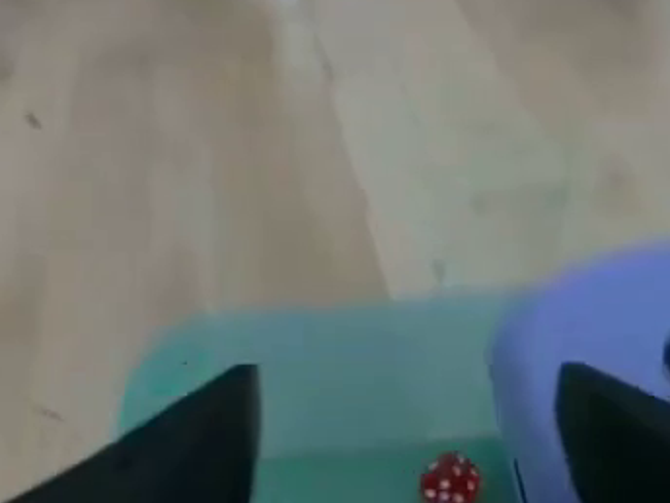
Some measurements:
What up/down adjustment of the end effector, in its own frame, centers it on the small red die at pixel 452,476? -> Down by 6.9cm.
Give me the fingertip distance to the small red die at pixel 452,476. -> 9.6cm.
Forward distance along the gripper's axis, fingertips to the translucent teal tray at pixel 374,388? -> 9.3cm.
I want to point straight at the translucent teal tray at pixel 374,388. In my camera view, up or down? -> Down.
